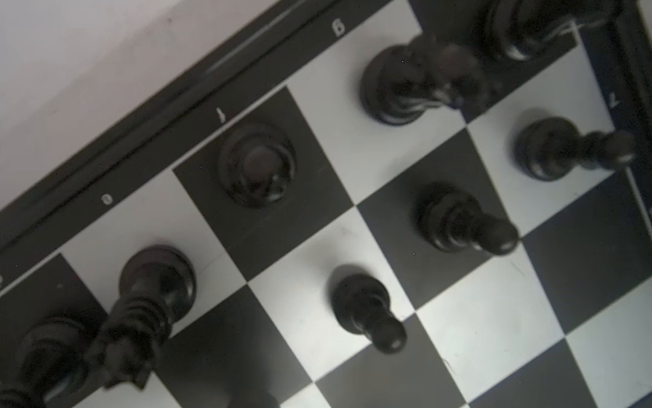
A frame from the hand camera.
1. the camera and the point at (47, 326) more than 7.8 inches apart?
no
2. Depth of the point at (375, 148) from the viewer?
4.2 inches
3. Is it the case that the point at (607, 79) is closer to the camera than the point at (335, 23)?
no
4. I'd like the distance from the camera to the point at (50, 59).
3.9 inches
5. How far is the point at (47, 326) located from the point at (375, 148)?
3.8 inches
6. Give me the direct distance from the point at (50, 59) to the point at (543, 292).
6.3 inches
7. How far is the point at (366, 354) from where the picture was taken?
4.5 inches
